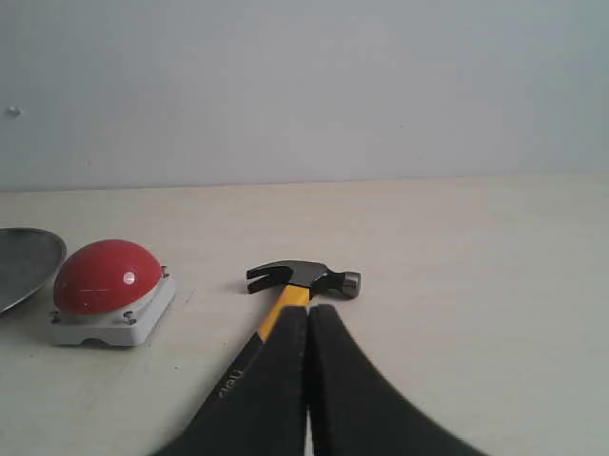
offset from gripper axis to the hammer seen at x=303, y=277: 2 mm to the right, 143 mm down
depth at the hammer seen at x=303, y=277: 448 mm
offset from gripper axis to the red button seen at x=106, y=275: 166 mm to the left, 118 mm down
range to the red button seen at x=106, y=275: 401 mm
